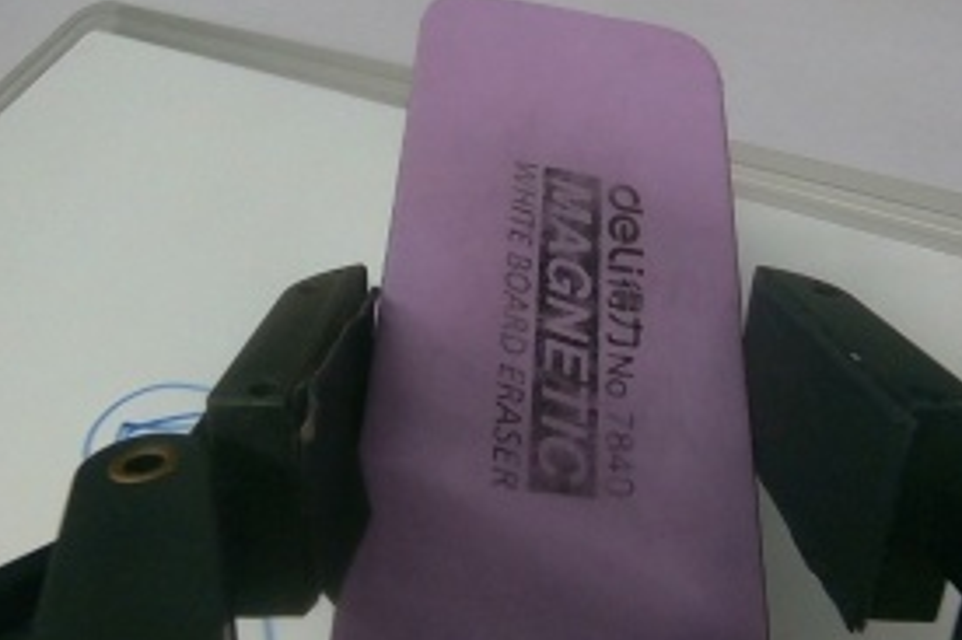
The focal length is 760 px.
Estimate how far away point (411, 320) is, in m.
0.085
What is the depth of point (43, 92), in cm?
32.3
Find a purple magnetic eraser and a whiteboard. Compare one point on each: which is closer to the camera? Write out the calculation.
Purple magnetic eraser: pixel (550, 585), depth ≈ 7.5 cm
Whiteboard: pixel (159, 180), depth ≈ 26.9 cm
Depths: 7.5 < 26.9
Closer to the camera: purple magnetic eraser
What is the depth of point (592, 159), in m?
0.093
